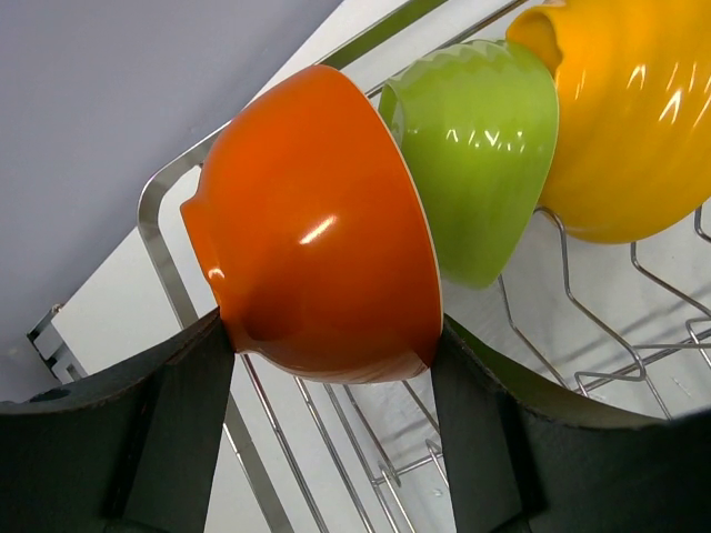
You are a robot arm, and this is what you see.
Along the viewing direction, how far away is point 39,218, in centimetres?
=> 29 centimetres.
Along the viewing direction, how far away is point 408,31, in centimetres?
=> 29 centimetres.
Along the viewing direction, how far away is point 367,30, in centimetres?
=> 18 centimetres.
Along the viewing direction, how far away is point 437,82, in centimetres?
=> 16 centimetres.
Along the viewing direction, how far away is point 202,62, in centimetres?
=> 28 centimetres.
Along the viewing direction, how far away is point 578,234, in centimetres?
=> 19 centimetres.
